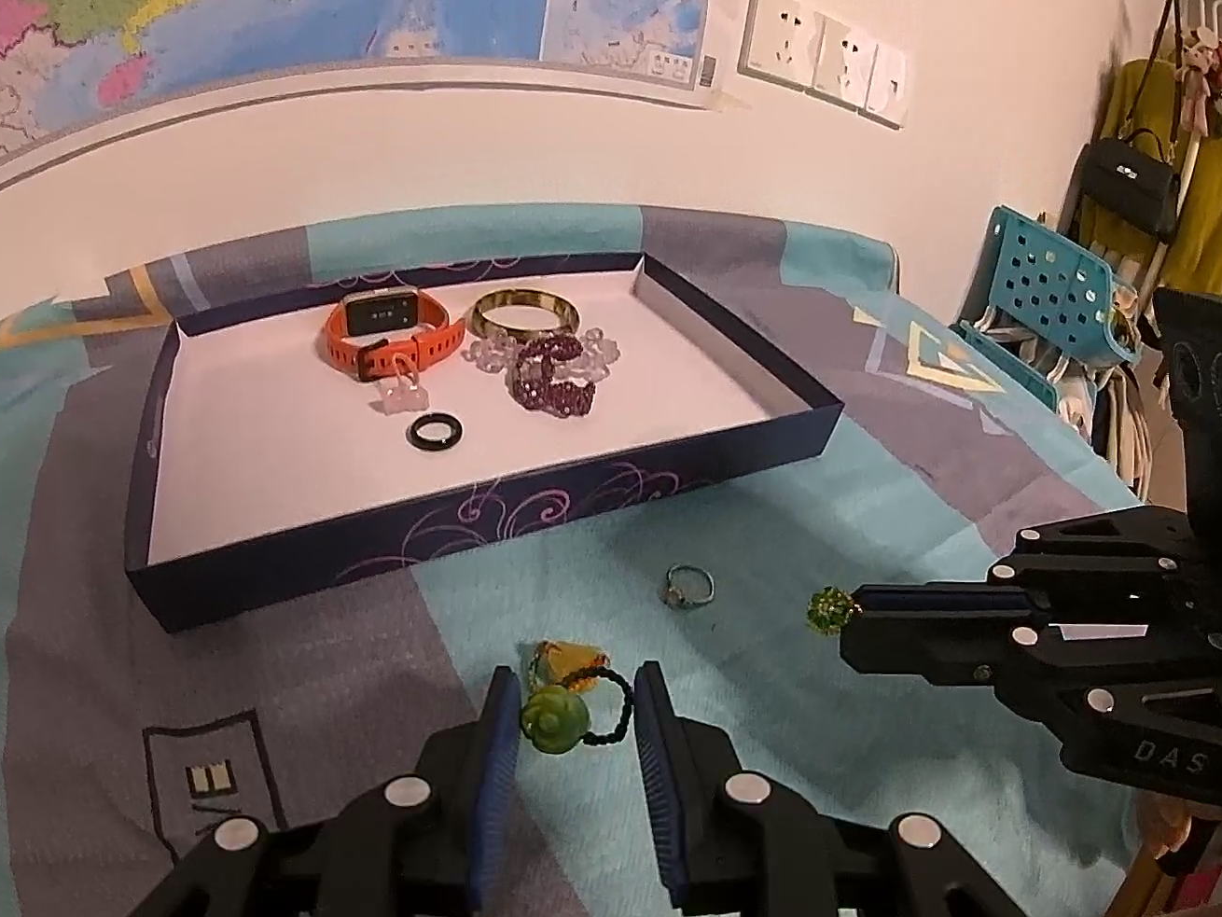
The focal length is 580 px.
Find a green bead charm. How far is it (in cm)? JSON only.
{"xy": [556, 717], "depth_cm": 12.1}
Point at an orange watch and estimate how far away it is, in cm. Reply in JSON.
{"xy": [390, 309], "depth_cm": 28.5}
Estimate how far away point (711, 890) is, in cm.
6.5
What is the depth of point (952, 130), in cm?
46.4
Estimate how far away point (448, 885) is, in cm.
6.5
